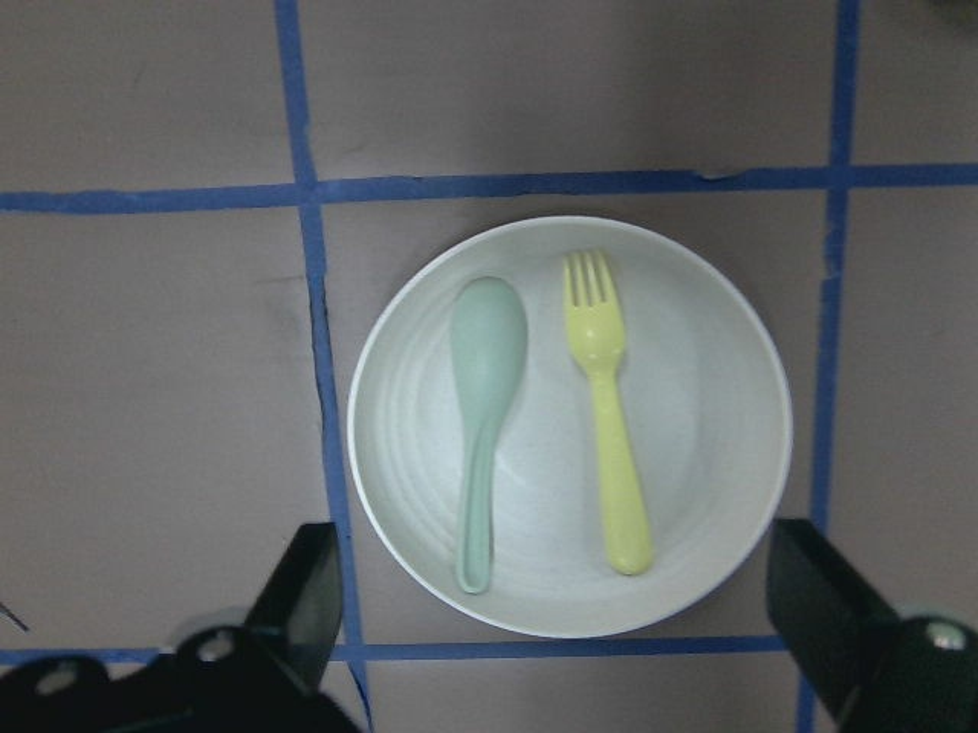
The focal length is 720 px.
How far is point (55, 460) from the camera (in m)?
0.350
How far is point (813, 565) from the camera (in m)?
0.123
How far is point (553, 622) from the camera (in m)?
0.359
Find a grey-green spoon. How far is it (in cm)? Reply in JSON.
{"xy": [486, 316], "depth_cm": 32.6}
